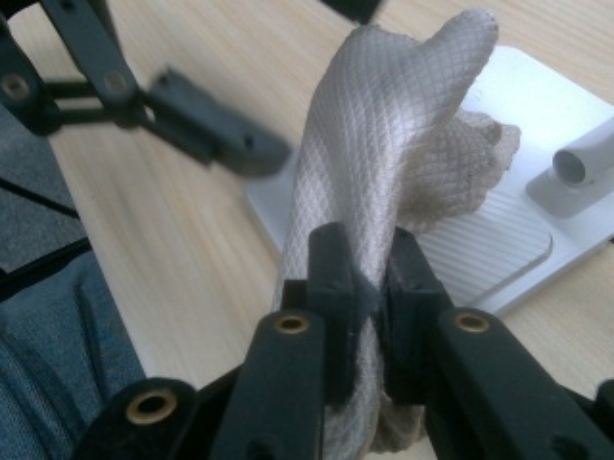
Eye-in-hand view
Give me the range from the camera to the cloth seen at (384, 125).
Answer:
92 mm
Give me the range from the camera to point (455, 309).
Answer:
72 mm
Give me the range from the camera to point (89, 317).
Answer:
239 mm
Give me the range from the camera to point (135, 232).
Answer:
220 mm
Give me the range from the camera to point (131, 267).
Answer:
209 mm
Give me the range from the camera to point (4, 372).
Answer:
216 mm
